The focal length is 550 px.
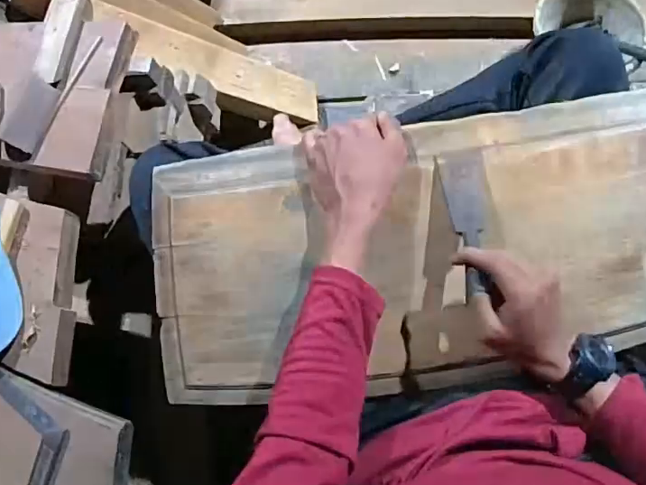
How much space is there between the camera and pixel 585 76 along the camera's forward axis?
569 millimetres

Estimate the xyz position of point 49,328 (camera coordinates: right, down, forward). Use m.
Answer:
(-0.328, 0.117, 0.603)

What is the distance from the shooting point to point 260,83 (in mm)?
1250

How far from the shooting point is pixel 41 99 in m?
0.679

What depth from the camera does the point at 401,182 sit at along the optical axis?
0.549 metres

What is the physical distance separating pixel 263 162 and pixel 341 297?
194mm

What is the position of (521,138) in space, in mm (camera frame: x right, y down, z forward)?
(209, -107, 551)

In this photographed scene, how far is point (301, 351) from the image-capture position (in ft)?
1.593

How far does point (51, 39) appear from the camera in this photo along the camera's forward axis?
699 mm

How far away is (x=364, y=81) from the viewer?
145.9cm

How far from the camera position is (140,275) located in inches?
33.21

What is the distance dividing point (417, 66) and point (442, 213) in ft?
3.254

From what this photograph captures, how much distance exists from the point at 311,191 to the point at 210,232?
0.124m

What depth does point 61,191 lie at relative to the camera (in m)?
0.754

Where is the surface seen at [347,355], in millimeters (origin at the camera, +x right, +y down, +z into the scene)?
(20, 102, 492)

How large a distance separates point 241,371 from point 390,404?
0.158 metres

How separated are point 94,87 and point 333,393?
1.640 feet
